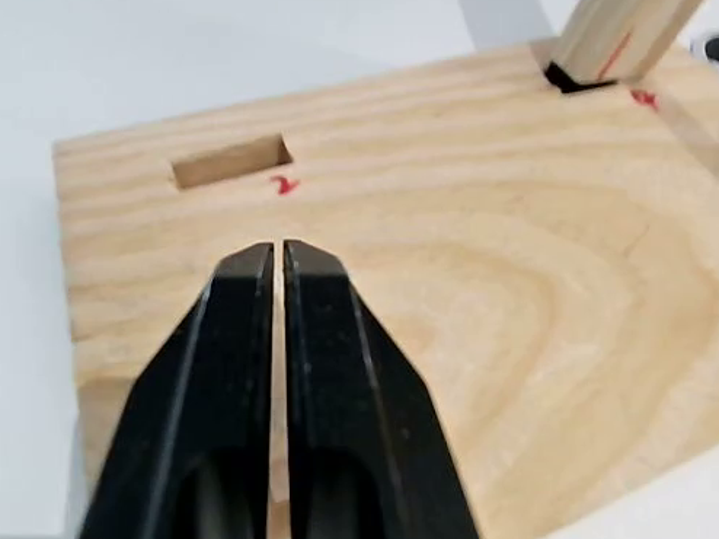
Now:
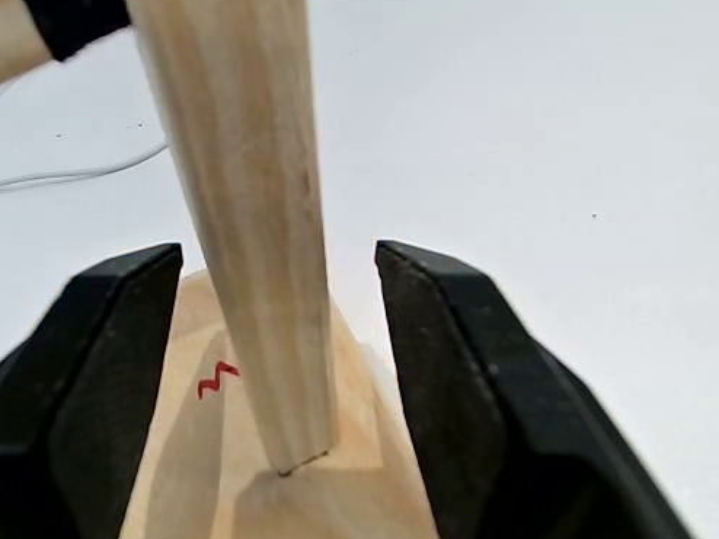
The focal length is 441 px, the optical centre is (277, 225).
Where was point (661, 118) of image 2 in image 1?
hidden
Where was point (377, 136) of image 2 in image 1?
[380, 24]
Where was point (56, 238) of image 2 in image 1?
[43, 15]
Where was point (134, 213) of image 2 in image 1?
[132, 18]
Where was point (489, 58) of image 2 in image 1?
out of view
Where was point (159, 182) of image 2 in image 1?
out of view
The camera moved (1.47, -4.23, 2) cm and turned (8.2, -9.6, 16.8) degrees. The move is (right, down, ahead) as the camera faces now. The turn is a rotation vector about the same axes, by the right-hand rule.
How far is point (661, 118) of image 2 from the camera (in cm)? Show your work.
Match in image 1: hidden, so can't triangulate
Depth ≈ 16.3 cm
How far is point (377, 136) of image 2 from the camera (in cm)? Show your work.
Match in image 1: (380, 24)
Lens distortion: small
Without the rotation = (380, 24) rotated by (-8.2, 9.6, -16.8) degrees = (398, 58)
Parallax in y = 58 - 136 = -78 px
Pixels from centre = 58 - 225 = -167 px
Depth = (focal length * move down - pixels from centre * move ahead) / parallax = (441 * (-4.23) - (-167) * 2) / (-78) = (-1865.43 - (-334)) / (-78) = -1531.43 / (-78) = 19.6 cm
